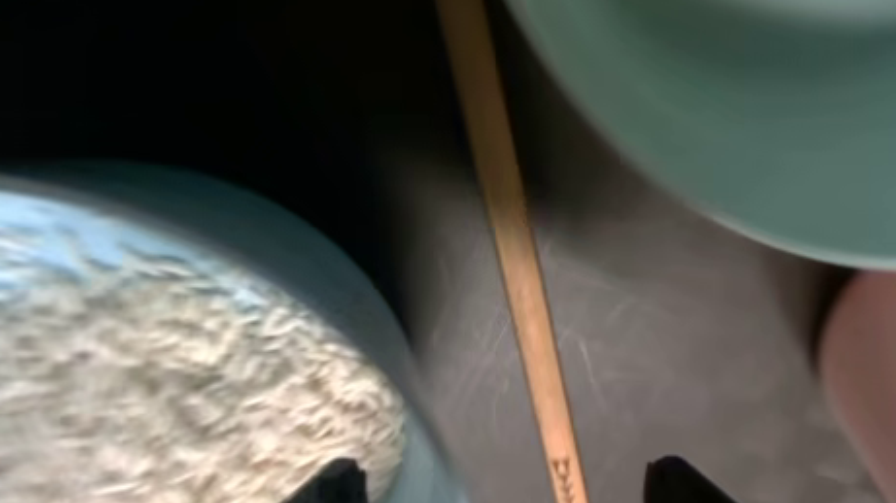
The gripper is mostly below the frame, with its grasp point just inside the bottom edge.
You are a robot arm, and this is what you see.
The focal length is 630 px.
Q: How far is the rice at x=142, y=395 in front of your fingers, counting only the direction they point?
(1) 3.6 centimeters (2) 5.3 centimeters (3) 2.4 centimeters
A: 3
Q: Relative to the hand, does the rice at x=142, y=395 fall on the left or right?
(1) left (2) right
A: 1
